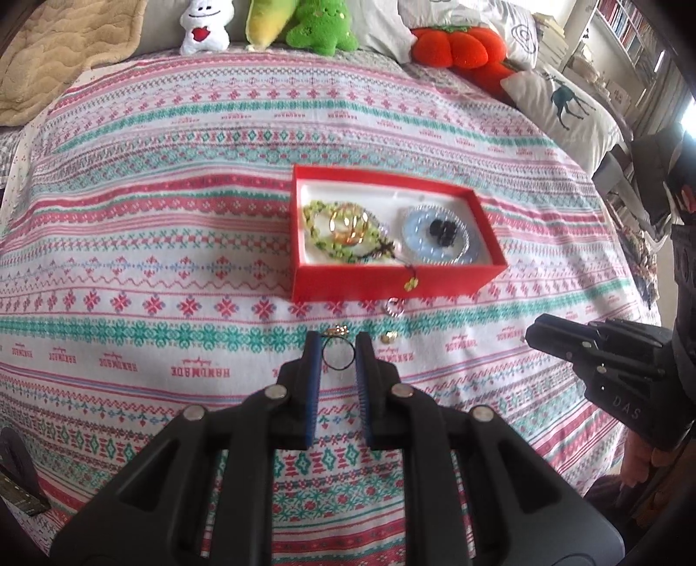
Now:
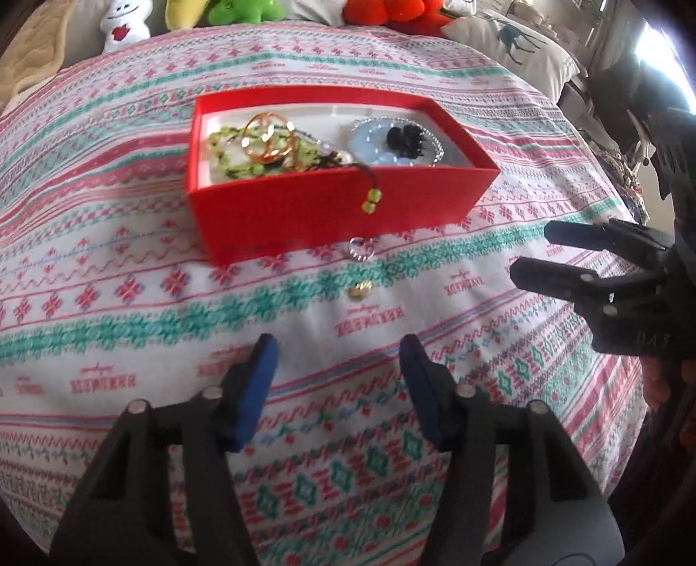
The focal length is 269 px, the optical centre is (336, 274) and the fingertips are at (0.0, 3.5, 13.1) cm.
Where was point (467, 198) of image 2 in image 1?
[479, 282]
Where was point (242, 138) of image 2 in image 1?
[329, 219]
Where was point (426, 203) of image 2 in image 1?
[447, 282]
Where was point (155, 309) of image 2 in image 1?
[246, 326]
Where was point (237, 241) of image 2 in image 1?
[312, 289]
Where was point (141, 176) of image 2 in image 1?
[234, 212]
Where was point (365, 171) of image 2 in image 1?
[409, 269]
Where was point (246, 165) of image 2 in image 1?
[330, 241]
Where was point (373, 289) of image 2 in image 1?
[397, 338]
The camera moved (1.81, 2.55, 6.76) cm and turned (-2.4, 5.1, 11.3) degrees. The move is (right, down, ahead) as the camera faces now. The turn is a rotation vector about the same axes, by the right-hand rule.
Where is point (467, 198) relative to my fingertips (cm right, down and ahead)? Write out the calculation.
In image 1: (479, 282)
Lens distortion: too large to triangulate
Depth by eye ≈ 16.1 cm
Right of the camera ≈ 8.9 cm
Down from the camera ≈ -5.1 cm
From the fingertips = (right, down, depth) − fingertips = (8.9, -5.1, 16.1) − (0.0, 3.5, 13.1) = (8.9, -8.6, 3.0) cm
If I closed now, would that point be between the fingertips? no
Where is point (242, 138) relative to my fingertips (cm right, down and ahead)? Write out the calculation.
In image 1: (329, 219)
Lens distortion: too large to triangulate
Depth by eye ≈ 12.7 cm
Right of the camera ≈ -5.2 cm
Down from the camera ≈ -7.5 cm
From the fingertips = (right, down, depth) − fingertips = (-5.2, -7.5, 12.7) − (0.0, 3.5, 13.1) = (-5.2, -11.0, -0.4) cm
If I closed now, would that point be between the fingertips? no
